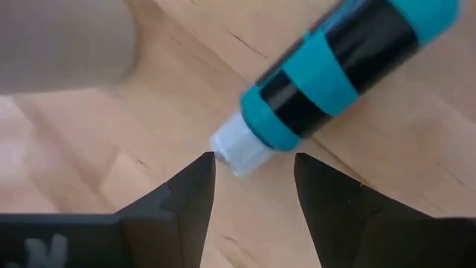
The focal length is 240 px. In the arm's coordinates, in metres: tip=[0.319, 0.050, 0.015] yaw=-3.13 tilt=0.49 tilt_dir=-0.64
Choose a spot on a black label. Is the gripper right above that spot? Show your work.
Black label: pixel (349, 68)
Spot straight below the gripper: (273, 166)
Error right in the image: about 0.036 m
Error up in the image: about 0.044 m
Image right, in the arm's axes = (cos(yaw), sin(yaw)) = (cos(-3.13), sin(-3.13)) = (-1.000, -0.012)
Image up, in the arm's axes = (-sin(yaw), cos(yaw)) = (0.012, -1.000)
Move = error right * image right + error up * image up = 0.036 * (-1.000, -0.012) + 0.044 * (0.012, -1.000) = (-0.035, -0.044) m
Target = tip + move = (0.319, 0.050) + (-0.035, -0.044) = (0.284, 0.006) m
Distance to move = sqrt((-0.035)^2 + (-0.044)^2) = 0.056 m
Lined up (within 0.02 m)? 0.056 >= 0.02, so no
